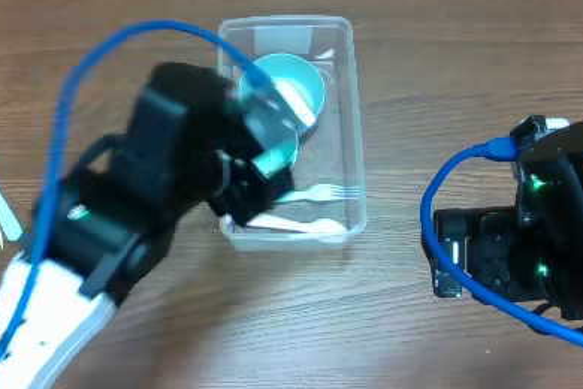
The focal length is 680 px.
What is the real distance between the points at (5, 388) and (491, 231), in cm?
33.5
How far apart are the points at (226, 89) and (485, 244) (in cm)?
21.4
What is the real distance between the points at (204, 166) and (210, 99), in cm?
9.3
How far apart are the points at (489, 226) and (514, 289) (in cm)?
5.1
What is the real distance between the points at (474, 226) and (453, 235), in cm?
2.0
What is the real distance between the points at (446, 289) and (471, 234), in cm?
4.9
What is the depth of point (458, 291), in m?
0.51
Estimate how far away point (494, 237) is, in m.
0.48
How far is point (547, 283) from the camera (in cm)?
44.4
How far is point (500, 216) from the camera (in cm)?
49.0
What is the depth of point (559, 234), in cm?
39.8
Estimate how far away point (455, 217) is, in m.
0.50
